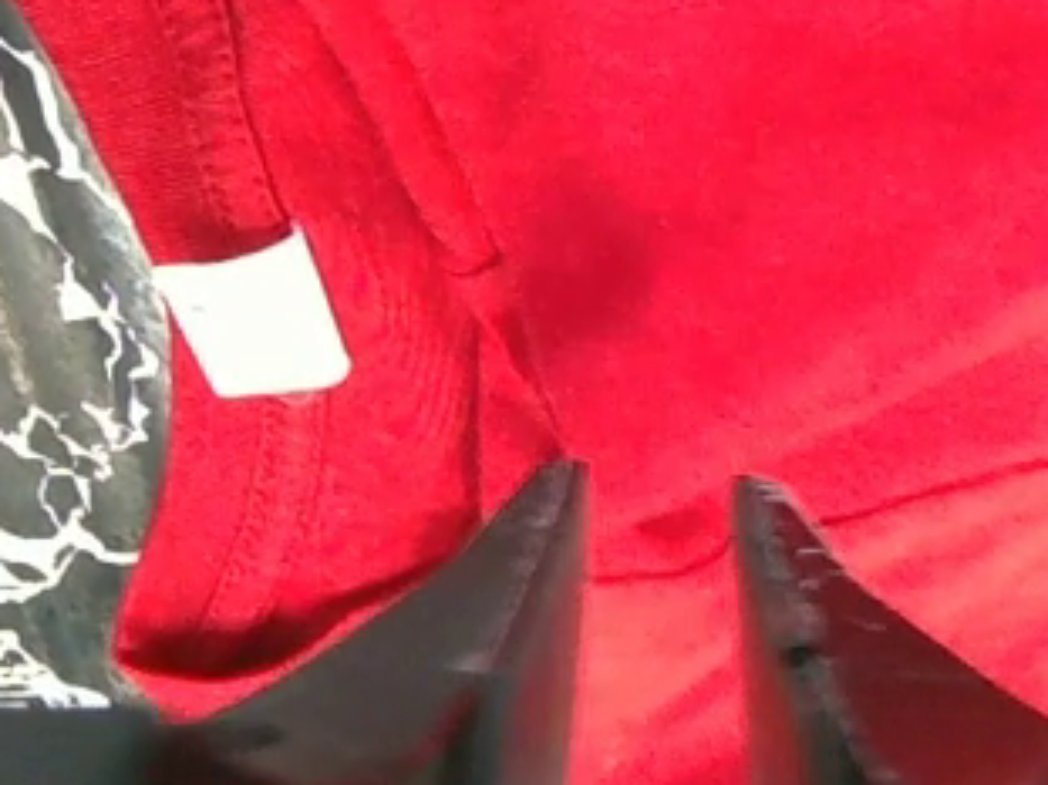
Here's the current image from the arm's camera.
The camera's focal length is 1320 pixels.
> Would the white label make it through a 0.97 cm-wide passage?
No
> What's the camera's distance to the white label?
Roughly 19.1 cm
